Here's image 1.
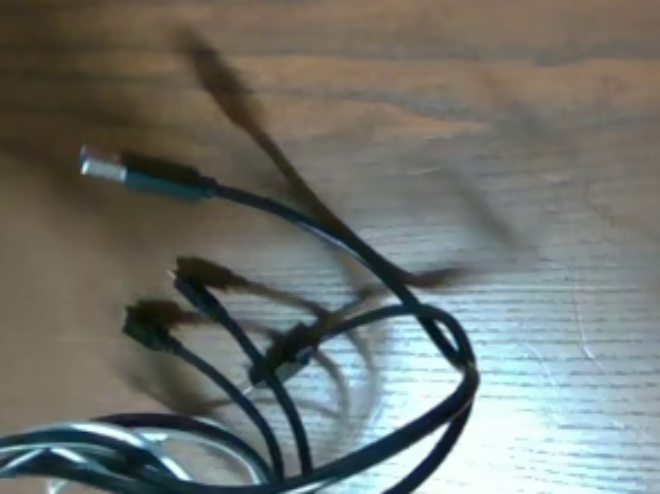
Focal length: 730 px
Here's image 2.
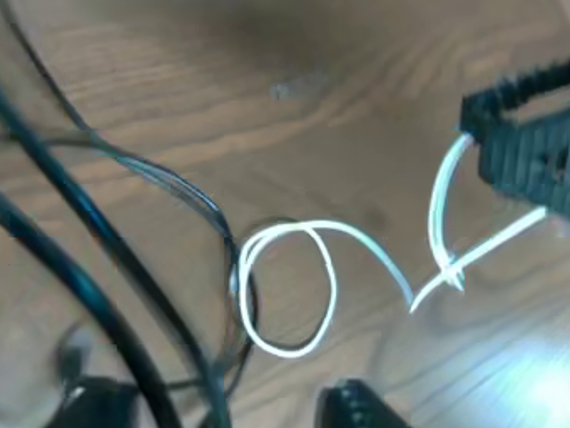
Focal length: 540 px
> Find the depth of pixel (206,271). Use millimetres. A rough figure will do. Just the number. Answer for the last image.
391
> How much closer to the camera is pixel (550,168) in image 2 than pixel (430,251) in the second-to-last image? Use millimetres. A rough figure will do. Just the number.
99
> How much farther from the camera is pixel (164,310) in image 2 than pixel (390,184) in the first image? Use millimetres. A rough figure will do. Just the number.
101
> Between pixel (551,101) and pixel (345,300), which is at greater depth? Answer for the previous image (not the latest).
pixel (345,300)
